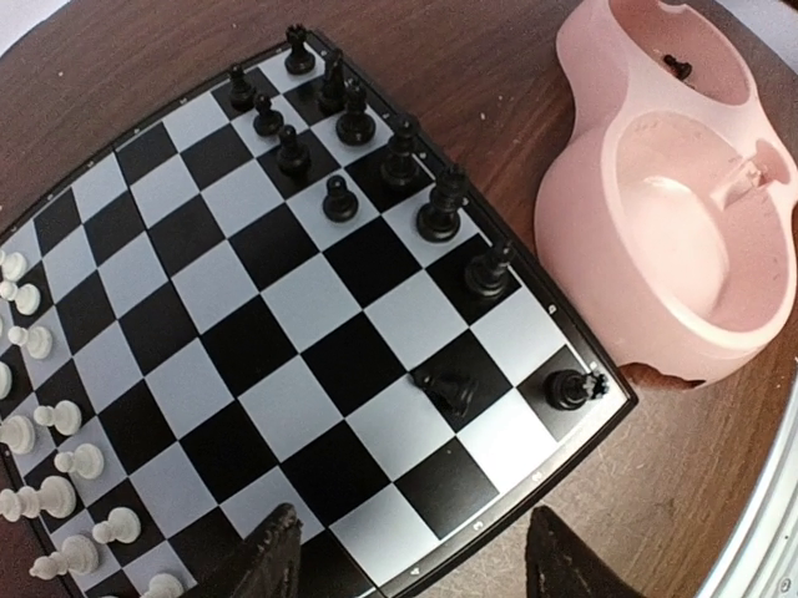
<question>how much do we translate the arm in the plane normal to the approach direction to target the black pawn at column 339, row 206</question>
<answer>3.3 cm to the left and 5.6 cm up, then it's aligned.</answer>
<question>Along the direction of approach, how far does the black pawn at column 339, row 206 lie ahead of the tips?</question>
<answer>Around 11.5 cm forward.</answer>
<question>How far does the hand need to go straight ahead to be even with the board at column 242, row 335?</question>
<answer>8.2 cm from the fingertips.</answer>
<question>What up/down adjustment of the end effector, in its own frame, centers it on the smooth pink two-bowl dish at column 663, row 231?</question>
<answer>Nudge it 4.3 cm up.</answer>
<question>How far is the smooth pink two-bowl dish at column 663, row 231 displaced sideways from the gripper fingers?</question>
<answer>Estimate: 14.1 cm to the right.</answer>
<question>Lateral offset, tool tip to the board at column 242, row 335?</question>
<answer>Roughly 7.2 cm to the left.</answer>
